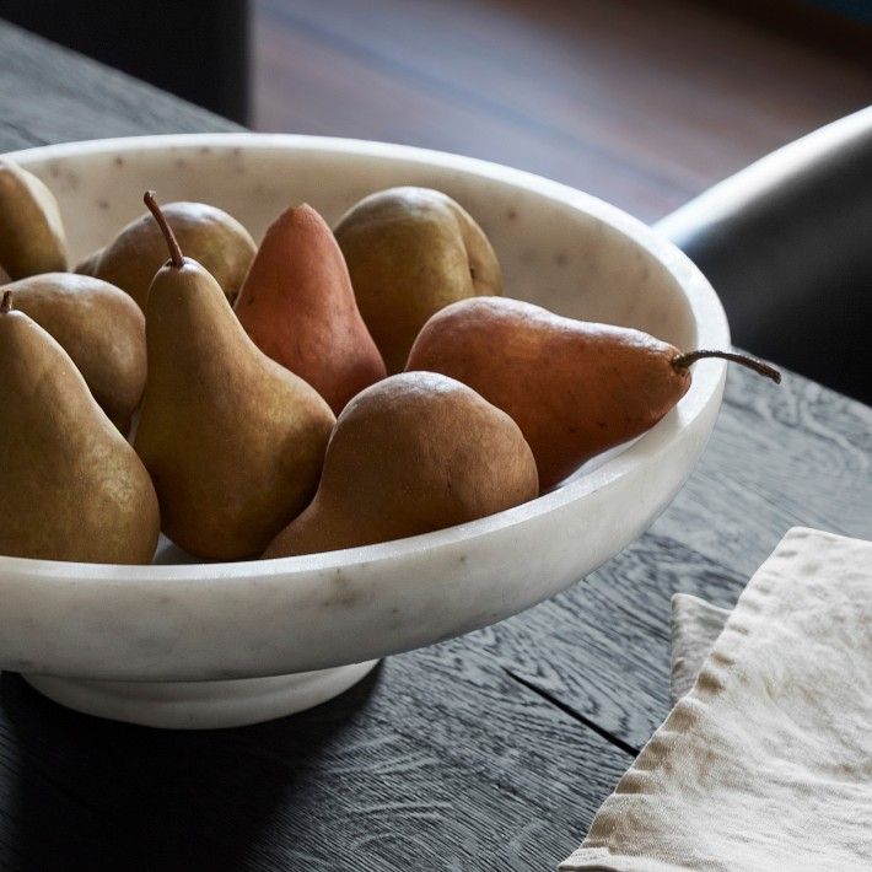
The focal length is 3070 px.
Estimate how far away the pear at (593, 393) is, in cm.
101.2
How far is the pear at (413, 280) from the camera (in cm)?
108.6
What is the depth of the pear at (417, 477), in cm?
95.5
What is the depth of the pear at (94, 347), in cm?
101.8
